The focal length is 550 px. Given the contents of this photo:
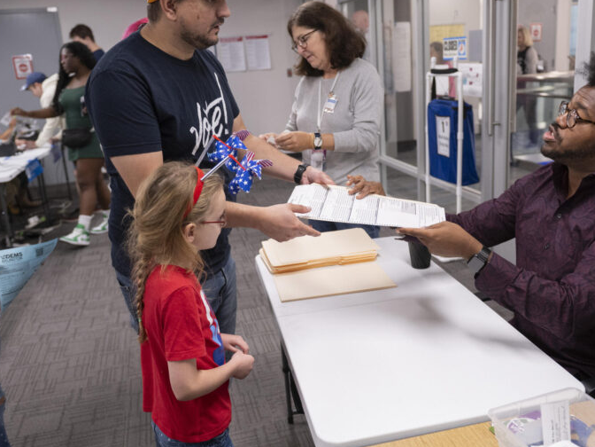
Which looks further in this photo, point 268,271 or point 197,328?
point 268,271

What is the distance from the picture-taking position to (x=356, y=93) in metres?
2.47

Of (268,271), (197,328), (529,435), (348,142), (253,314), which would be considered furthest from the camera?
(253,314)

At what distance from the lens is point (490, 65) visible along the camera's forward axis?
3340mm

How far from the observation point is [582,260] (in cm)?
129

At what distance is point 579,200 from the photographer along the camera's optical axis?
1418mm

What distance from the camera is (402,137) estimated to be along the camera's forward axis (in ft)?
17.9

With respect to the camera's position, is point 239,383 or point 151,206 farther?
point 239,383

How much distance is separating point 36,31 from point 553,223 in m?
7.51

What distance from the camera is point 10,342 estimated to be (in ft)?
10.5

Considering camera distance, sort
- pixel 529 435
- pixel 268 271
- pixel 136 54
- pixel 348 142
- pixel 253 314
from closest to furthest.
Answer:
1. pixel 529 435
2. pixel 136 54
3. pixel 268 271
4. pixel 348 142
5. pixel 253 314

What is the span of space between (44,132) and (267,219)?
495 cm

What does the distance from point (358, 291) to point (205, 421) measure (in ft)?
1.86

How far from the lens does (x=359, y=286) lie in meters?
1.61

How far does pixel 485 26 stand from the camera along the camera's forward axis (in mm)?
3310

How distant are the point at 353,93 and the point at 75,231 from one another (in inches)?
129

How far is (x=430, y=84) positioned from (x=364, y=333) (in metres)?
2.75

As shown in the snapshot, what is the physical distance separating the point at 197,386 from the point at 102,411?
157 centimetres

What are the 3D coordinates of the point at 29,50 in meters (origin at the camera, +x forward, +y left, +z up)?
(7.29, 3.49, 2.26)

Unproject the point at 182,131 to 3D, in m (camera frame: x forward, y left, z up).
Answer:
(1.45, 0.30, 0.24)

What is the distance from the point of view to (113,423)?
242 cm

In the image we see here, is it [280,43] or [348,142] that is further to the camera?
[280,43]

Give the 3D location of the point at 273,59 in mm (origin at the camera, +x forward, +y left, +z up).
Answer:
(7963, 348, 2370)
